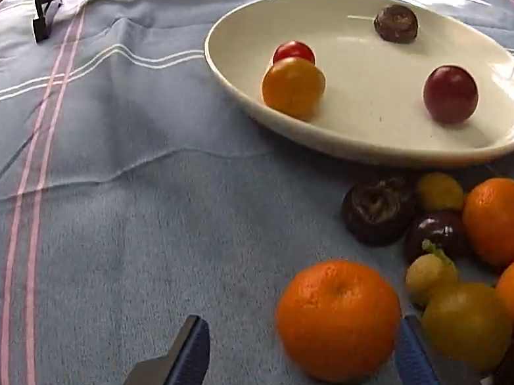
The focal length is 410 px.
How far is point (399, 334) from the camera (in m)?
0.116
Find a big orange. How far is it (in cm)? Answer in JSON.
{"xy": [338, 319], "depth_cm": 13.1}
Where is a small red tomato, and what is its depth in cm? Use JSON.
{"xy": [294, 51], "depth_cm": 26.3}
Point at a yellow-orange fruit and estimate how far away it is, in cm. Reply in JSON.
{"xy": [292, 87], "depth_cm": 23.5}
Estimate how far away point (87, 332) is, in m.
0.153
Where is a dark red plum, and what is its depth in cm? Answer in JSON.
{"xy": [449, 94], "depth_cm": 24.2}
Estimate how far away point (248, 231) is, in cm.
19.5
